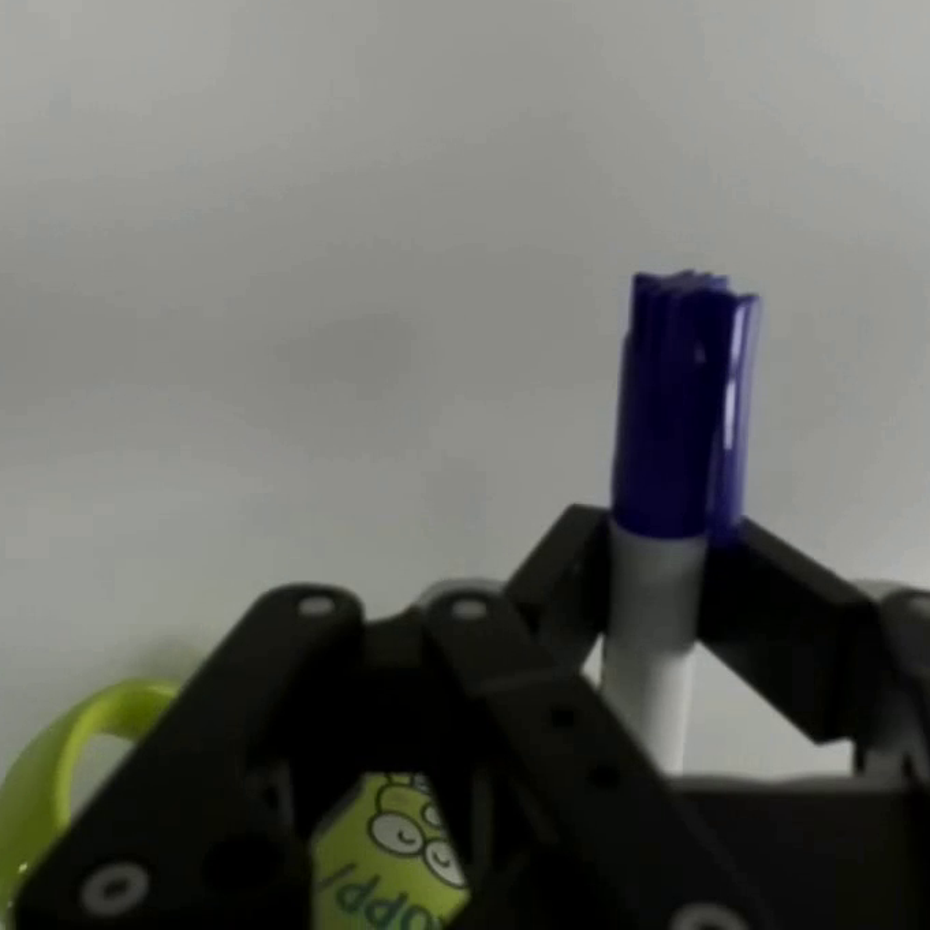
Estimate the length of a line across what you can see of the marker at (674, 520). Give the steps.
Real span ≈ 1.8 cm
Opposite edges: (612, 515), (735, 526)
Apparent span = √((735 - 612)² + (526 - 515)²) = 123 px
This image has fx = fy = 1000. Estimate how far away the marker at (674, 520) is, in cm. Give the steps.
Distance = focal length × real span / apparent span = 1000 × 1.8 / 123 = 14.6 cm
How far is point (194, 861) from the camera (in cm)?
8.5
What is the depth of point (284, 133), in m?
0.198
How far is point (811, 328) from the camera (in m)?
0.220
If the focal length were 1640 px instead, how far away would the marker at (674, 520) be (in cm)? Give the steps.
Distance = focal length × real span / apparent span = 1640 × 1.8 / 123 = 24.0 cm
